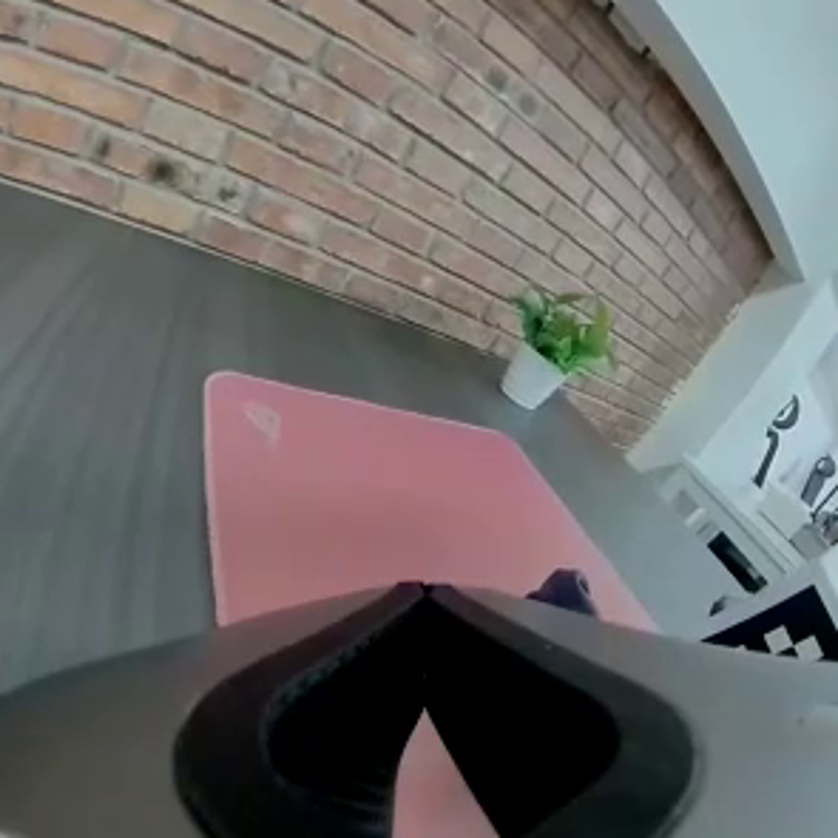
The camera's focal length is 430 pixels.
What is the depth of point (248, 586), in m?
0.218
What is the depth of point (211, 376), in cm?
35.4
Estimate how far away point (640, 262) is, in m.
0.943
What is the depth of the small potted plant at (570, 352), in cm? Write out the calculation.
Actual size ≈ 15.7 cm
Edges: (517, 348), (608, 355)
Size in pixels = √((608 − 517)² + (355 − 348)²) = 91 px
Depth = focal length × actual size / size in pixels = 430 × 15.7 / 91 = 74.2 cm
